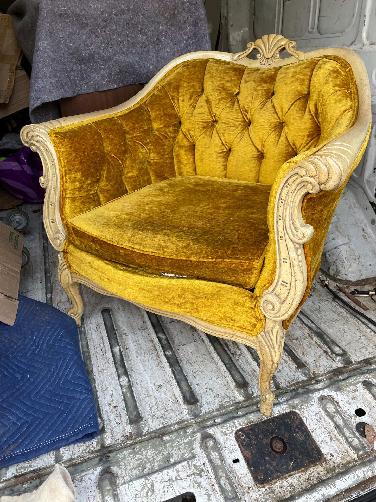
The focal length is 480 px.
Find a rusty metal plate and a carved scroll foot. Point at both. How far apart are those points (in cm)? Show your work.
Rusty metal plate: pixel (277, 446), depth ≈ 117.2 cm
Carved scroll foot: pixel (269, 361), depth ≈ 116.0 cm
Difference across the image ≈ 21.2 cm
Depth difference = 117.2 - 116.0 = 1.2 cm
Distance = √(difference across the image² + depth difference²) = √(21.2² + 1.2²) = 21.2 cm
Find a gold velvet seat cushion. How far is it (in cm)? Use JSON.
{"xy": [182, 228], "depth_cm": 122.9}
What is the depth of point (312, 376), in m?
1.345
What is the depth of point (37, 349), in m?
1.414
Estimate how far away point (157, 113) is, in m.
1.562
